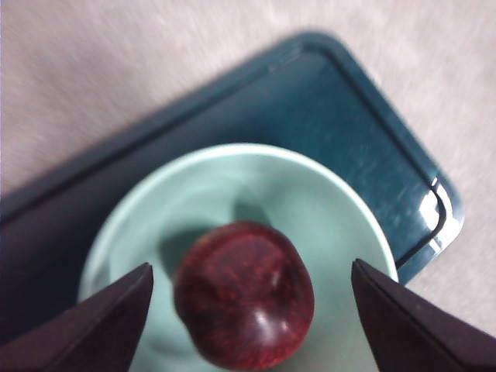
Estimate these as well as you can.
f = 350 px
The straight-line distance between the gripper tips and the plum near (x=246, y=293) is 1.5 centimeters.
